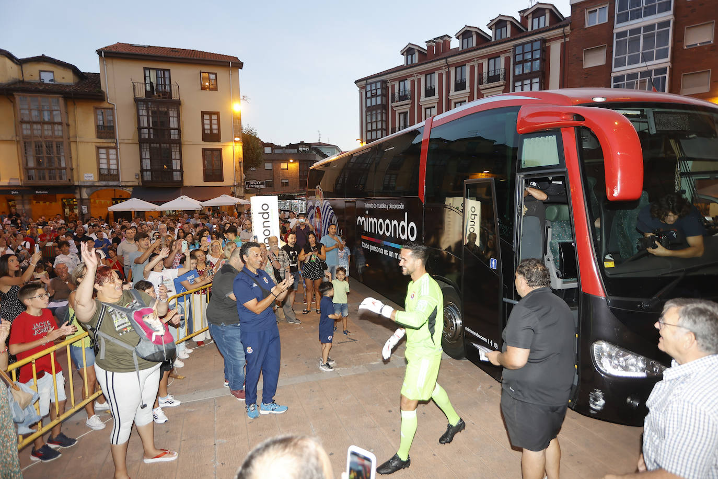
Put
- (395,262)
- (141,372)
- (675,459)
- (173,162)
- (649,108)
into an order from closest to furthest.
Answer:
(675,459), (141,372), (649,108), (395,262), (173,162)

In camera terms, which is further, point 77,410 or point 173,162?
point 173,162

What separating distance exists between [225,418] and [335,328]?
3.63 meters

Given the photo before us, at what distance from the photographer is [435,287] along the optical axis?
3922 mm

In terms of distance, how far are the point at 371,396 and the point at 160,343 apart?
9.74 ft

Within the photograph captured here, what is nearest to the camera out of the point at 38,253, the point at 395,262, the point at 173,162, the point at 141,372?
the point at 141,372

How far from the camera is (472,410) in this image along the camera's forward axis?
16.7 ft

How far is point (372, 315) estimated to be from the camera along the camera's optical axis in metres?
9.31

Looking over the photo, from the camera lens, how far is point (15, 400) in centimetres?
285

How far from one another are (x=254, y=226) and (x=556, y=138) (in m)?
4.79

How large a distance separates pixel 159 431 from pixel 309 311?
5.29m

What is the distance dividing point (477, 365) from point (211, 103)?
115 feet

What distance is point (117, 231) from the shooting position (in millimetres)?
15406

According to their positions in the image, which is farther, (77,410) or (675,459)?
(77,410)

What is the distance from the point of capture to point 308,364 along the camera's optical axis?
21.8 ft

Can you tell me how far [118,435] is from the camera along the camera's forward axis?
12.1 ft

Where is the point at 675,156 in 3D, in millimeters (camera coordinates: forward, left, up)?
(4344, -3473, 908)

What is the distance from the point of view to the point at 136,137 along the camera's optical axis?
108 feet

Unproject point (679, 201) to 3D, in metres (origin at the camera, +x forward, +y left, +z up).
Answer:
(4.23, -3.41, 0.40)

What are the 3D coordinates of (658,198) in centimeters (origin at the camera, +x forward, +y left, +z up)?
(420, -317, 43)

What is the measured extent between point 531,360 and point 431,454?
1.79 metres

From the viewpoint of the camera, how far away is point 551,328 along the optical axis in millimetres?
3113

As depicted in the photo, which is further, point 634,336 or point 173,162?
point 173,162
